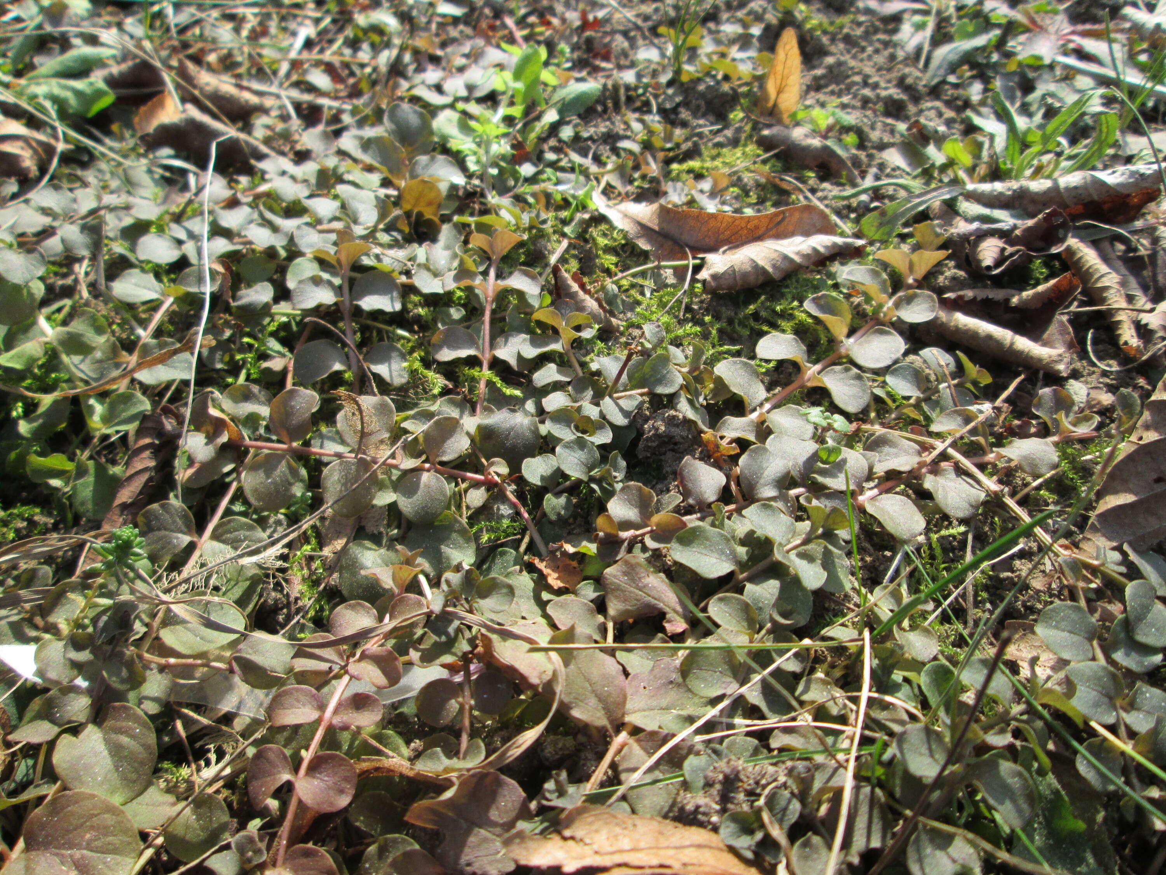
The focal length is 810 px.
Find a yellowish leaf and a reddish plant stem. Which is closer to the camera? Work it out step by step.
Yellowish leaf: pixel (782, 81), depth ≈ 31.9 cm
Reddish plant stem: pixel (337, 454), depth ≈ 23.0 cm
Comparison: 23.0 < 31.9
Closer: reddish plant stem
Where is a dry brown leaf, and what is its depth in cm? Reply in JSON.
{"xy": [732, 238], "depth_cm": 27.9}
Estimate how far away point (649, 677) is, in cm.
20.0
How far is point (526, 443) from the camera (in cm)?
23.3
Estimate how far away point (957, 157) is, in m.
0.291
